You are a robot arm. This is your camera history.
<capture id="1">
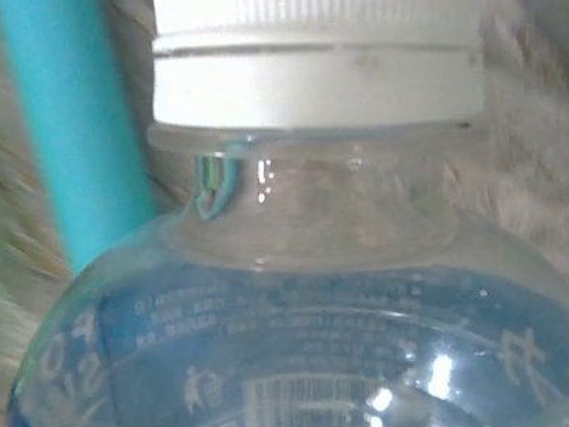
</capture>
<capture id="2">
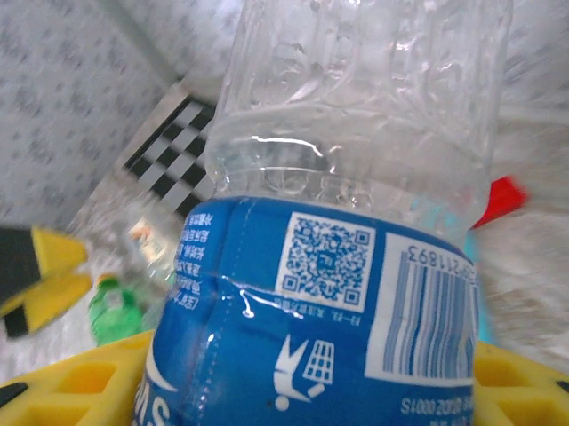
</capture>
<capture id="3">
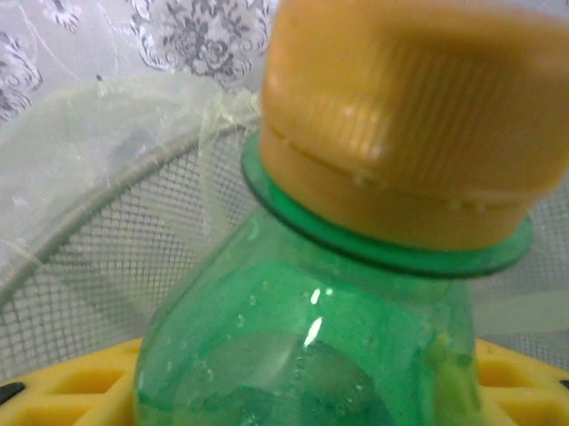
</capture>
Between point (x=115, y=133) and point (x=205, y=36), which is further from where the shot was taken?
Farther: point (x=205, y=36)
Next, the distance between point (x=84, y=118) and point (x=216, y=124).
Best guess: 4.6 centimeters.
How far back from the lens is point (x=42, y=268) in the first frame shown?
The camera is 21.1 centimeters from point (x=42, y=268) in the first frame shown.
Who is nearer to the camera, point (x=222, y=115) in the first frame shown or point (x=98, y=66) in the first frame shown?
Looks like point (x=222, y=115) in the first frame shown.
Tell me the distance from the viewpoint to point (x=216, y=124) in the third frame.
I'd say 13.5 centimeters.
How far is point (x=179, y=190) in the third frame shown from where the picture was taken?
Depth: 14.0 centimeters.
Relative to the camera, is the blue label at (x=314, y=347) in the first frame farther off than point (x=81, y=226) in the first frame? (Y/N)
N
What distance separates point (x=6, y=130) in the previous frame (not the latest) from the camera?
57.8 centimeters.
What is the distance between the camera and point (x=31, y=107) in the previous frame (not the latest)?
59.6 centimeters or so.
